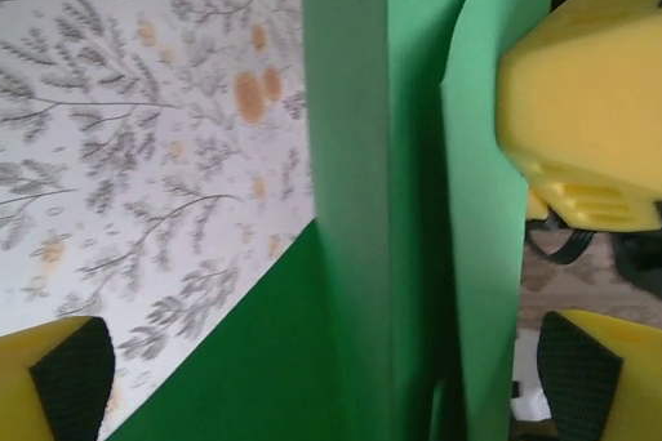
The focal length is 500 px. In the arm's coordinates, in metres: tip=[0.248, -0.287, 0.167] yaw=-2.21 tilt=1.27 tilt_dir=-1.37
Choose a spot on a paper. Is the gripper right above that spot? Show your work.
Paper: pixel (400, 99)
Going straight down, the gripper lands at: (323, 335)
Offset right in the picture ≈ -0.022 m, ignoring height (the point only appears right of the landing spot because of the viewpoint)
Offset up in the picture ≈ 0.035 m
Picture right, in the arm's axes = (cos(yaw), sin(yaw)) = (cos(-2.21), sin(-2.21)) = (-0.597, -0.803)
Picture up, in the arm's axes = (-sin(yaw), cos(yaw)) = (0.803, -0.597)
Move = offset right · picture right + offset up · picture up = -0.022 · (-0.597, -0.803) + 0.035 · (0.803, -0.597) = (0.041, -0.003) m
Target = tip + move = (0.248, -0.287) + (0.041, -0.003) = (0.289, -0.290) m
Length of the move = √(0.041² + (-0.003)²) = 0.041 m
Lined up (within 0.02 m)? 0.041 ≥ 0.02, so no
